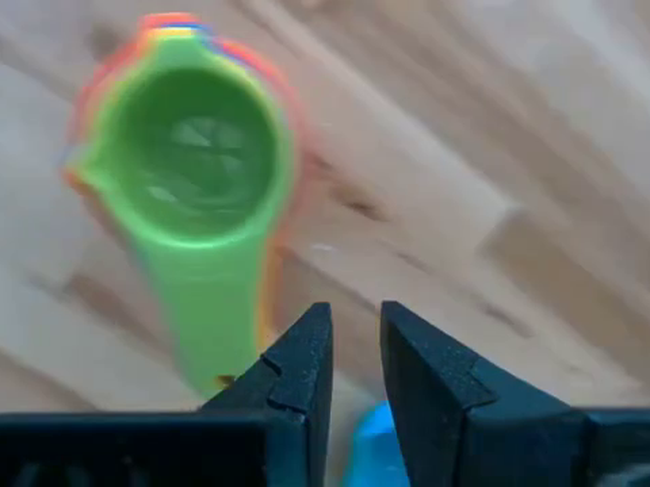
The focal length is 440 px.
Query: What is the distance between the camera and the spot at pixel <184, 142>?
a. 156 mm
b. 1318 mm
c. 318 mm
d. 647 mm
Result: a
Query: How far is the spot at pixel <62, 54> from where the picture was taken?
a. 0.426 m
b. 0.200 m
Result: b
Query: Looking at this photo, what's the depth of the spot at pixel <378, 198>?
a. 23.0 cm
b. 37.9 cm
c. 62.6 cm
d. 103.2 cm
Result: a
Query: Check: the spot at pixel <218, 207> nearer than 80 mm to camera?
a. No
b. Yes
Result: a
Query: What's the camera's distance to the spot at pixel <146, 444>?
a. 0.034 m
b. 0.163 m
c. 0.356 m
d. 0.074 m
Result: a
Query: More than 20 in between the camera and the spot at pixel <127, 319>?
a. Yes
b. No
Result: b
